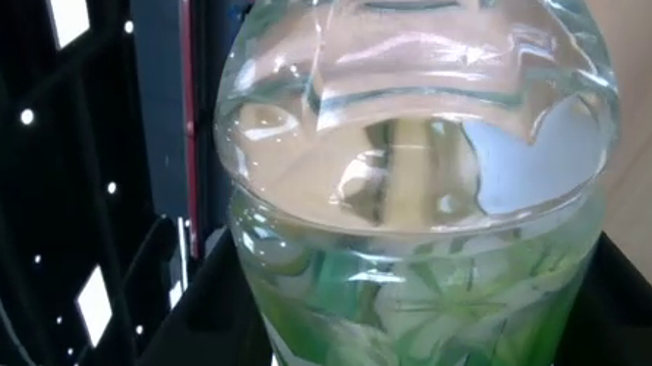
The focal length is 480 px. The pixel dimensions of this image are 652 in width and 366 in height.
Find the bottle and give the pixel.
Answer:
(419, 218)

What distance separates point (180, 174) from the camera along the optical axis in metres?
2.25

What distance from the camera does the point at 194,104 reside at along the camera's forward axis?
1.97 meters

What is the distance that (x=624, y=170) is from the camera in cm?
24.1

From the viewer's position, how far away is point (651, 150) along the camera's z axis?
8.73 inches

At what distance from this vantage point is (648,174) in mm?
221

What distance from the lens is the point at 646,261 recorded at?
0.699 ft

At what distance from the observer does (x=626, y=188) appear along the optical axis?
237 mm
